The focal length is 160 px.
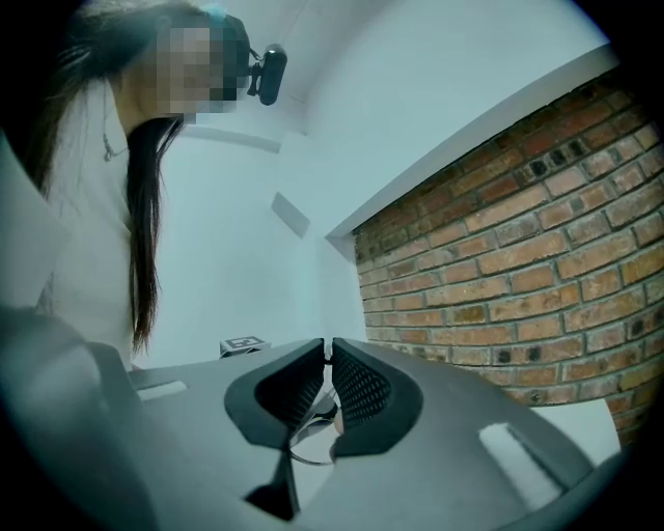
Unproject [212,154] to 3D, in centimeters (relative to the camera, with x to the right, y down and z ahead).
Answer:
(-67.9, -60.7, 64.0)

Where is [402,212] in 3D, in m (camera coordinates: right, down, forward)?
(0.256, -0.186, 0.539)

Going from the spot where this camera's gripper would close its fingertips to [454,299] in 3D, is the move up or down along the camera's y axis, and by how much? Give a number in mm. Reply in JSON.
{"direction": "down", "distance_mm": 51}

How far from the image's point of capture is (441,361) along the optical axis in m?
0.368

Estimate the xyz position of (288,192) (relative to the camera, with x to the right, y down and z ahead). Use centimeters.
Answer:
(-21.2, -33.4, 69.7)

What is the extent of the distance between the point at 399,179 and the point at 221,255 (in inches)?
27.81

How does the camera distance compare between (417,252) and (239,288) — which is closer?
(417,252)

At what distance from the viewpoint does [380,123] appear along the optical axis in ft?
1.360

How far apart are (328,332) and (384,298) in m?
0.267

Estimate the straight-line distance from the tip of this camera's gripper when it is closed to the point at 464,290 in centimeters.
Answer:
43.6

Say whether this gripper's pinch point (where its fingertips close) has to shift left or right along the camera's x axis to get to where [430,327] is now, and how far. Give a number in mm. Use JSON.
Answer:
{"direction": "right", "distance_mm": 307}

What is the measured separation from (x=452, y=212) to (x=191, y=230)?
0.972 metres

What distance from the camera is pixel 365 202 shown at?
1.626 ft

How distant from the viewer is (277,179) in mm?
770

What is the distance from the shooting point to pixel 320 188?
29.02 inches

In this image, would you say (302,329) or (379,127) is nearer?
(379,127)

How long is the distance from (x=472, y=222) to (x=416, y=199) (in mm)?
207

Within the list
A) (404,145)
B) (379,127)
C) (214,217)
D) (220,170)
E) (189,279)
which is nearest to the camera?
(404,145)

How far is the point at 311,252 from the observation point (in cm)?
69.0

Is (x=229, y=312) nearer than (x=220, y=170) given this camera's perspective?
Yes

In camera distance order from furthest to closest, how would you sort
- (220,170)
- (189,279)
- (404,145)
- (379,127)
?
1. (220,170)
2. (189,279)
3. (379,127)
4. (404,145)

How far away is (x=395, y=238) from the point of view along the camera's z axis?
0.562 m

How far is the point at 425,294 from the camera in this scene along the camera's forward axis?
1.466 ft

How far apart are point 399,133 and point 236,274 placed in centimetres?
75.7

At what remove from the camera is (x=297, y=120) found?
0.960m

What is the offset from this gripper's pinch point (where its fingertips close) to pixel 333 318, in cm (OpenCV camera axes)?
(0.8, 18.7, 52.9)

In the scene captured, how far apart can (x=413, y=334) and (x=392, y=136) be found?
2.090 feet
